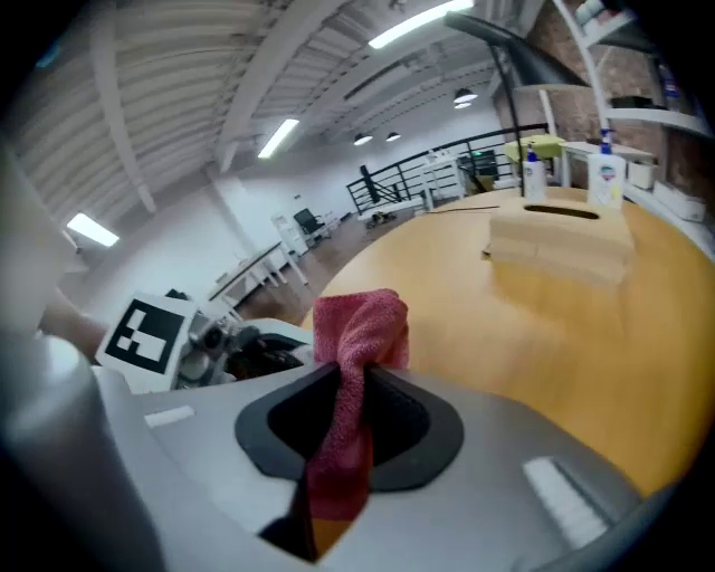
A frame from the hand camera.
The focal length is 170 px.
Q: Of the red cloth at column 360, row 329 and the spot at column 373, row 212, which is a longer way from the camera?
A: spot at column 373, row 212
Q: Of the spot at column 342, row 324 and the spot at column 397, row 257, which is a longer way from the camera?
A: spot at column 397, row 257
Q: Of the spot at column 227, row 189 and the spot at column 483, row 230, which is a longer way from the camera?
A: spot at column 227, row 189
Q: Of the spot at column 317, row 371 and the spot at column 263, row 229, which is a longer way from the camera?
A: spot at column 263, row 229
Q: Straight-line distance, the spot at column 483, row 230 to the red cloth at column 360, row 329, in mm? A rough figure will do.
A: 411
